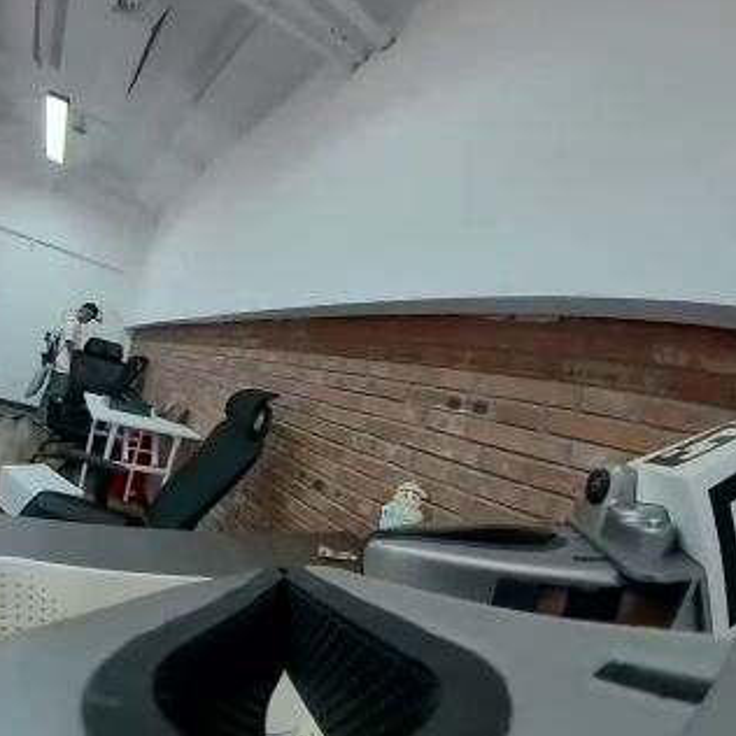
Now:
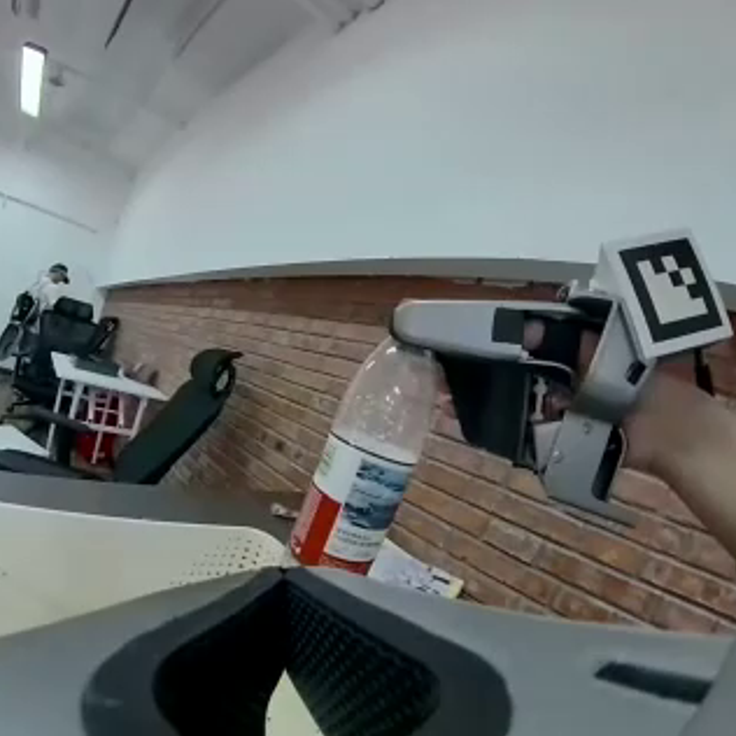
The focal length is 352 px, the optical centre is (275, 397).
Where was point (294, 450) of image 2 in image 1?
[334, 489]
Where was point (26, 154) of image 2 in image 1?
[52, 199]
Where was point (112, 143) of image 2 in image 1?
[136, 187]
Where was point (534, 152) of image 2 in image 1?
[558, 189]
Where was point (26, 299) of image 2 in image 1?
[54, 338]
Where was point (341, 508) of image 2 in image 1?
moved
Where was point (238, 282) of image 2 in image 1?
[269, 323]
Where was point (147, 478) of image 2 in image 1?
[188, 521]
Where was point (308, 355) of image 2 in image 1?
[344, 394]
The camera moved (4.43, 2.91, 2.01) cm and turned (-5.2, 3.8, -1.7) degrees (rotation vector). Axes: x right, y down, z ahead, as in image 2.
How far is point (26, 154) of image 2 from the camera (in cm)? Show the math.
Same point in image 1: (52, 199)
Lens distortion: too large to triangulate
Depth ≈ 332.3 cm
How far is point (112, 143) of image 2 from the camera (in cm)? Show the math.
Same point in image 1: (136, 187)
Lens distortion: too large to triangulate
Depth ≈ 357.2 cm
